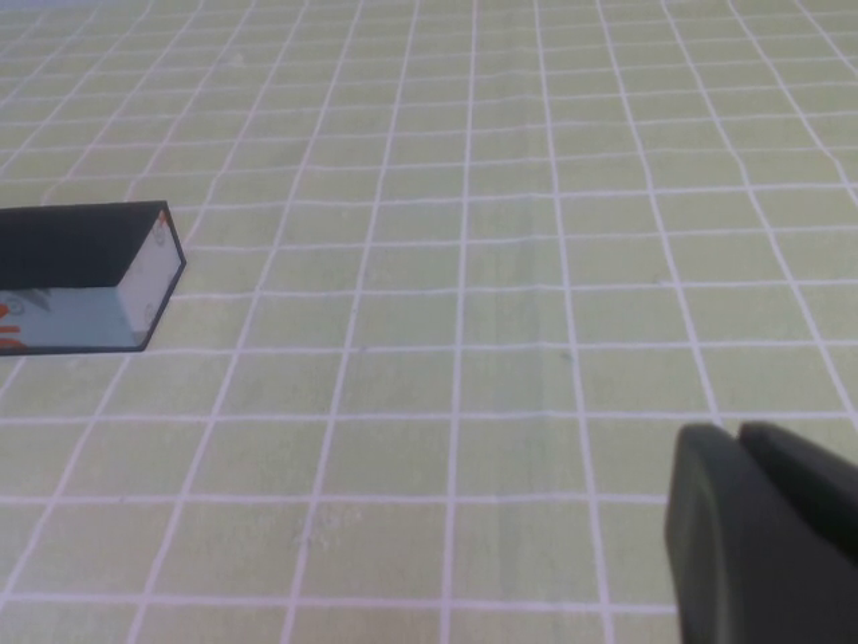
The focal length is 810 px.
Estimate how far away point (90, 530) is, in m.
0.293
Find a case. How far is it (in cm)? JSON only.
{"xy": [82, 275], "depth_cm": 35.1}
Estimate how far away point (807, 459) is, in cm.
10.2
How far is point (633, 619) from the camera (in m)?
0.254
